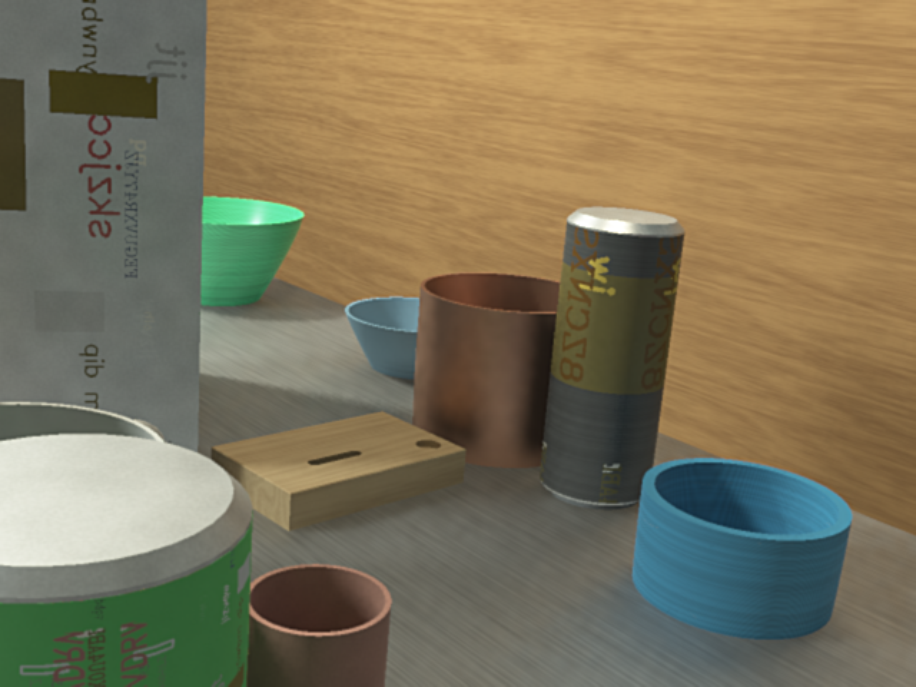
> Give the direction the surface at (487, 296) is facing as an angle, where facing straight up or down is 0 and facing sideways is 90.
90 degrees.
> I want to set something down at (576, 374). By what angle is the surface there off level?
90 degrees.
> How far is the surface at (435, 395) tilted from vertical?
1 degree.
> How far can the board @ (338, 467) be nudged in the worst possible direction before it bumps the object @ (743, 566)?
10.1 centimetres.
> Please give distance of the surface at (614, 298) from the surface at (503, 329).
7.1 centimetres.
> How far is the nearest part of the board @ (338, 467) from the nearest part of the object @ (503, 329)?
1.4 centimetres.
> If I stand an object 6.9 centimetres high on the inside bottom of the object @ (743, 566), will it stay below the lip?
No.
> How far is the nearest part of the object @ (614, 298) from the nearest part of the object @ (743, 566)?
3.6 centimetres.
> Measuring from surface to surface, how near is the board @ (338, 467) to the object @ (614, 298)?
3.7 centimetres.
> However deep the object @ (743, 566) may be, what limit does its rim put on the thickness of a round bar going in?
7.1 centimetres.
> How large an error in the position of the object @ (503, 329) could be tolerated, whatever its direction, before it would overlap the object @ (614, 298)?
0.8 centimetres.
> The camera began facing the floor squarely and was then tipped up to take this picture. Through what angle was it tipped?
75 degrees.
